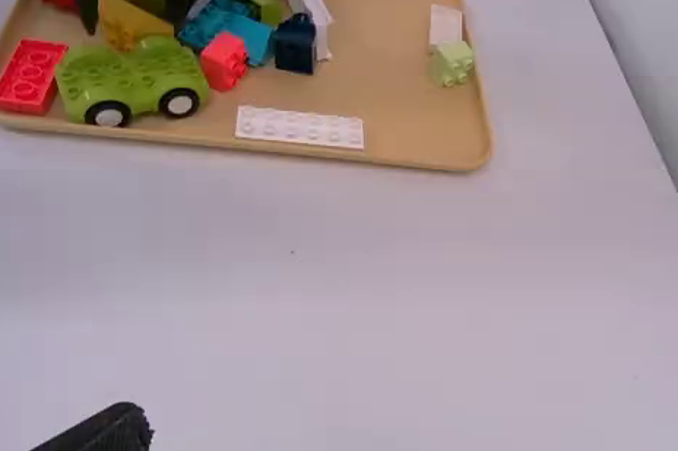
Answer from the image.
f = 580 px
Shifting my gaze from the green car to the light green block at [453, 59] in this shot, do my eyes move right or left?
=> right
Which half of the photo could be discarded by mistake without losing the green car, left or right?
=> right
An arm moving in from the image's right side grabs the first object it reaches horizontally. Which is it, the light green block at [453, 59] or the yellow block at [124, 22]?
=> the light green block
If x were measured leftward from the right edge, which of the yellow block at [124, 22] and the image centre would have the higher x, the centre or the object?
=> the object
